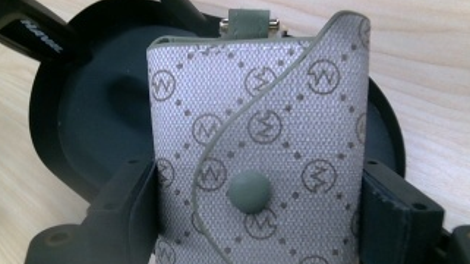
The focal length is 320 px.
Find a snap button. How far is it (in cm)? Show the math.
Location: (248, 192)
Endpoints: (230, 182), (268, 201)
Size in the image = √((268 − 230)² + (201 − 182)²) = 42 px
True size ≈ 1.0 cm
Depth = focal length × true size / size in the image = 320 × 1.0 / 42 = 7.6 cm
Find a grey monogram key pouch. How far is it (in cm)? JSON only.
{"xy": [262, 126], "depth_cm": 7.7}
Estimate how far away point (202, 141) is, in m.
0.080
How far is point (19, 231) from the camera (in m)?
0.289
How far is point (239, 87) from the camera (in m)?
0.078
